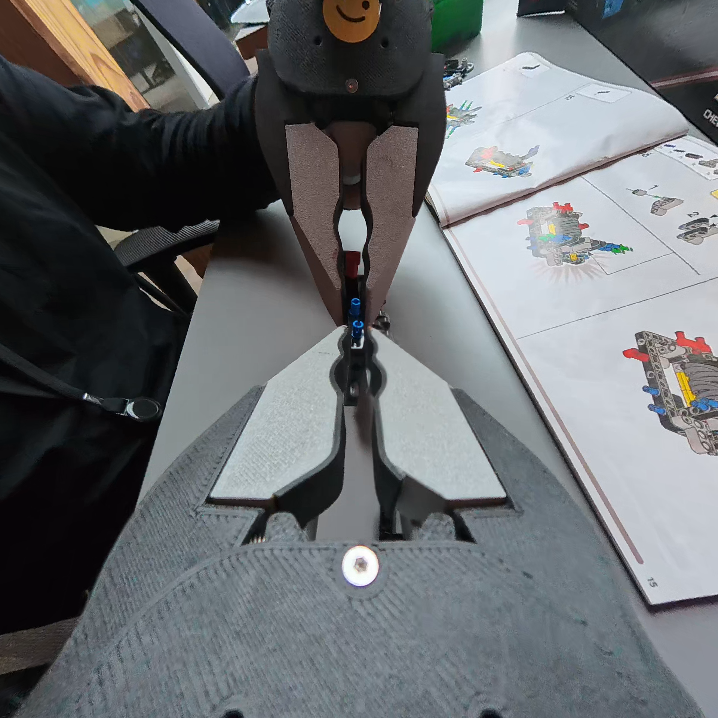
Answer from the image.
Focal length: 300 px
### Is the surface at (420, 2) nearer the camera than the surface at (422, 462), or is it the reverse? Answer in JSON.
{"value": "surface at (422, 462)"}

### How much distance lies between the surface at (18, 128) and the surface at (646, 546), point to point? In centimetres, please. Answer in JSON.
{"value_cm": 54.2}

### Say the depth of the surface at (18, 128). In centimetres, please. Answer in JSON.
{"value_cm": 27.4}

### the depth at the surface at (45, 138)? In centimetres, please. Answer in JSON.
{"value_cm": 28.8}

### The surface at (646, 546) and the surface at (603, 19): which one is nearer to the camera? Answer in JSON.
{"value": "surface at (646, 546)"}

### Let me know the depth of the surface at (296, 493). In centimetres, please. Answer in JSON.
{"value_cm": 6.6}

